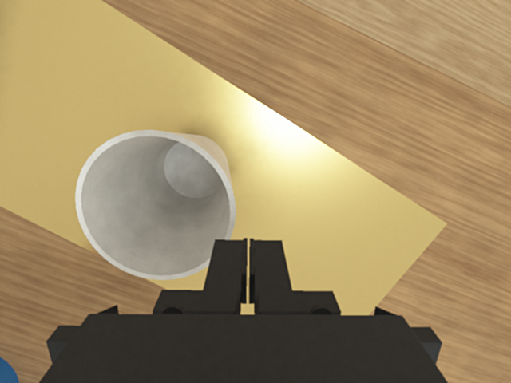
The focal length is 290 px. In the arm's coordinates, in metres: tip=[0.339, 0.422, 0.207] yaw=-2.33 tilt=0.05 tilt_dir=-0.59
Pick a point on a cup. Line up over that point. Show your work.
Cup: pixel (156, 202)
Spot straight below the gripper: (250, 170)
Offset right in the picture ≈ -0.075 m
Offset up in the picture ≈ -0.020 m
Picture right, in the arm's axes = (cos(yaw), sin(yaw)) = (cos(-2.33), sin(-2.33)) = (-0.688, -0.725)
Picture up, in the arm's axes = (-sin(yaw), cos(yaw)) = (0.725, -0.688)
Move = offset right × picture right + offset up × picture up = -0.075 × (-0.688, -0.725) + (-0.020) × (0.725, -0.688) = (0.037, 0.068) m
New position = tip + move = (0.339, 0.422) + (0.037, 0.068) = (0.376, 0.490) m
Length of the move = √(0.037² + 0.068²) = 0.077 m
Already lined up (within 0.02 m)? 0.077 ≥ 0.02, so no
